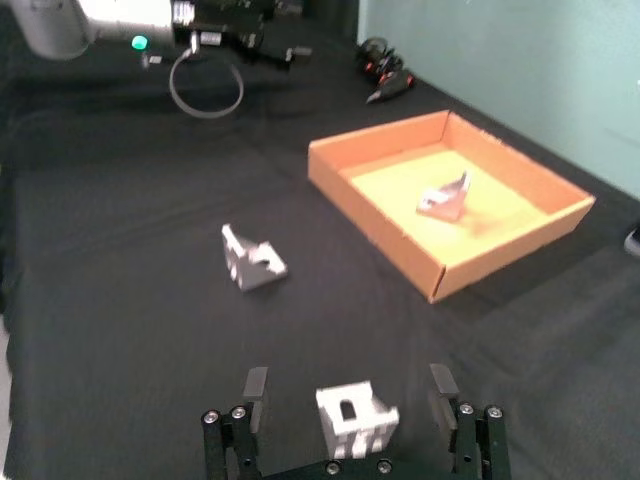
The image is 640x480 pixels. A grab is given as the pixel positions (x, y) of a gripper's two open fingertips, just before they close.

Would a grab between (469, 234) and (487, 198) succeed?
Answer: No

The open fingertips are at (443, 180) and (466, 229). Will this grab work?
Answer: Yes

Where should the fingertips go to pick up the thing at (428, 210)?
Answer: [[416, 199], [474, 205]]

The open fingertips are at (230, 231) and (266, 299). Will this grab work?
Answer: Yes

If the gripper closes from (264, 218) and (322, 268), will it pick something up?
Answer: No

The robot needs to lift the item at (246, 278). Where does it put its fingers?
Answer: [[216, 239], [278, 294]]

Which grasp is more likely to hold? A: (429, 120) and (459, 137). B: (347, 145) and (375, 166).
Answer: B

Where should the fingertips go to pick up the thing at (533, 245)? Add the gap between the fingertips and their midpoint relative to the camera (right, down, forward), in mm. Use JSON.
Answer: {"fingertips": [[509, 230], [555, 260]], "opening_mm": 47, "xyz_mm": [195, 4, 359]}

